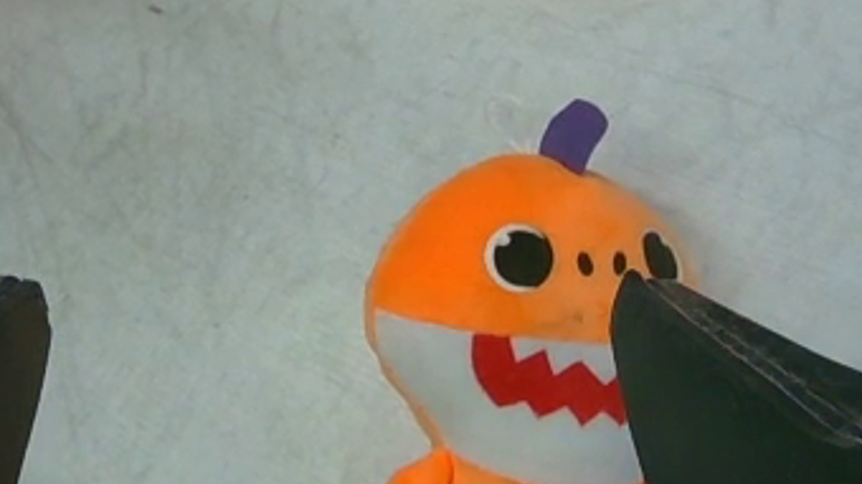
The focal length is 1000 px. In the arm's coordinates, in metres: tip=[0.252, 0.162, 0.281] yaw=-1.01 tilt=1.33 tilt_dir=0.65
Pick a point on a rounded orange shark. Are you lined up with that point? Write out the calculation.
Rounded orange shark: pixel (495, 282)
Where the gripper would land if it went straight down: (546, 480)
Error right in the picture ~ -0.007 m
Error up in the picture ~ 0.062 m
Picture right, in the arm's axes = (cos(yaw), sin(yaw)) = (cos(-1.01), sin(-1.01)) = (0.532, -0.847)
Picture up, in the arm's axes = (-sin(yaw), cos(yaw)) = (0.847, 0.532)
Move = error right * picture right + error up * picture up = -0.007 * (0.532, -0.847) + 0.062 * (0.847, 0.532) = (0.049, 0.039) m
Goal = tip + move = (0.252, 0.162) + (0.049, 0.039) = (0.301, 0.201) m
Length of the move = sqrt(0.049**2 + 0.039**2) = 0.063 m
Lined up (within 0.02 m)? 0.063 >= 0.02, so no
